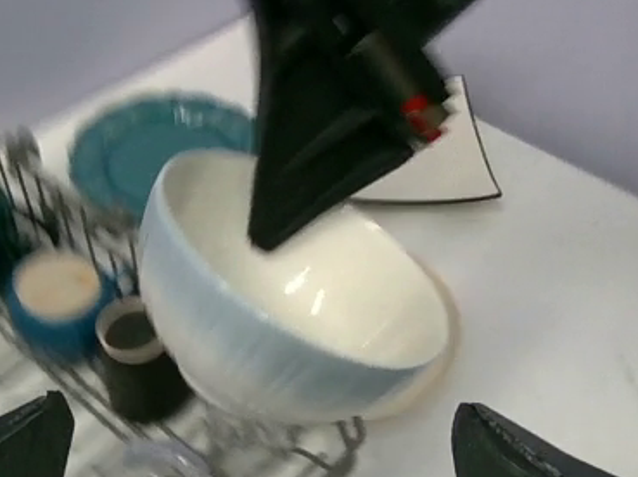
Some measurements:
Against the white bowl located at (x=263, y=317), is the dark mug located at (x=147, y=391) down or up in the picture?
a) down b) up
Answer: a
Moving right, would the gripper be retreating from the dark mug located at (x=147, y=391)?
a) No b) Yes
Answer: b
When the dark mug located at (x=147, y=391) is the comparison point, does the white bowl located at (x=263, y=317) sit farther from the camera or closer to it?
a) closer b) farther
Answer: a
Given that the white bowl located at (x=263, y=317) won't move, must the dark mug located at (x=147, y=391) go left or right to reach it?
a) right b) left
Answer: a
